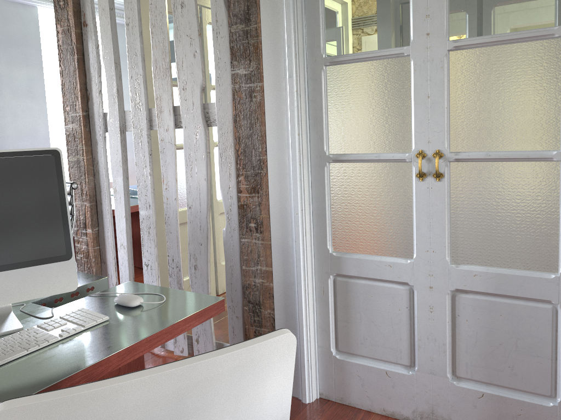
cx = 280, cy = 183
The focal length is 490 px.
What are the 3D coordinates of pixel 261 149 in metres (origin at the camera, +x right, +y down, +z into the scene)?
(-0.09, -0.15, 2.21)

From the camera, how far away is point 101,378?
156 centimetres

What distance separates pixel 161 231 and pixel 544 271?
7.21ft

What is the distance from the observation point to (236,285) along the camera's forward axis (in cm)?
243

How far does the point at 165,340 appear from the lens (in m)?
1.28

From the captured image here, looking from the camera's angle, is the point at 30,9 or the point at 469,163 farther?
the point at 30,9

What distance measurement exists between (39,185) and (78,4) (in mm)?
1853

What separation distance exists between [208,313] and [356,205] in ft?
2.88

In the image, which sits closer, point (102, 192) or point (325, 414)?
point (325, 414)

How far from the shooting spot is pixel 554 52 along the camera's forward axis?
1.62m

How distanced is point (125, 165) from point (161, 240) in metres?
0.59

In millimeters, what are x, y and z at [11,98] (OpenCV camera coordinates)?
(-2926, -917, 5271)

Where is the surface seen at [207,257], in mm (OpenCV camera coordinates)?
(-376, 386, 2513)

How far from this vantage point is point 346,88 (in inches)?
79.8

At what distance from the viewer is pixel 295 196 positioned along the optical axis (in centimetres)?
212

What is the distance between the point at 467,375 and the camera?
1.89m

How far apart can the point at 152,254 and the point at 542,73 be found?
82.2 inches

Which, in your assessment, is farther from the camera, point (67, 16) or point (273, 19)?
point (67, 16)

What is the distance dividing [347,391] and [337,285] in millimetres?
480

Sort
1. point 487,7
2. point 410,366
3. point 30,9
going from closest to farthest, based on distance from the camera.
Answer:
point 487,7 → point 410,366 → point 30,9

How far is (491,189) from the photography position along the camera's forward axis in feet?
5.83

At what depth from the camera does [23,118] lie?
5389 millimetres

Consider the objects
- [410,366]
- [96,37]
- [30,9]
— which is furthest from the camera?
[30,9]
